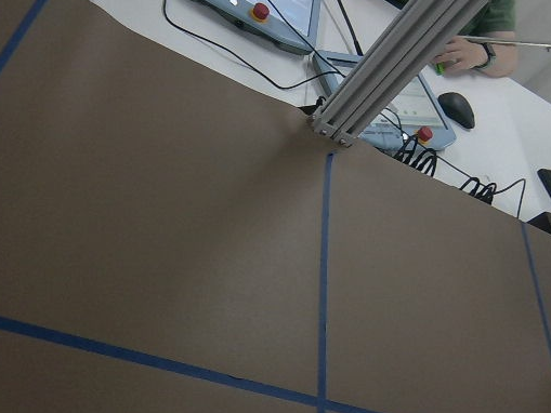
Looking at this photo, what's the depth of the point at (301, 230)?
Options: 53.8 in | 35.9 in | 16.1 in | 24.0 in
24.0 in
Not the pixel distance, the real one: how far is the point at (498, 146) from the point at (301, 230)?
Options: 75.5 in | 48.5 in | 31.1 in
31.1 in
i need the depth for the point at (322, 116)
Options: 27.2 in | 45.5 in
27.2 in
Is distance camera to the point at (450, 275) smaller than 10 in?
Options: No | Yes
No
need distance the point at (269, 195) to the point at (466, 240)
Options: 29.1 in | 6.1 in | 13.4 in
13.4 in
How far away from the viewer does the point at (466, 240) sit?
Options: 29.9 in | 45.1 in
29.9 in
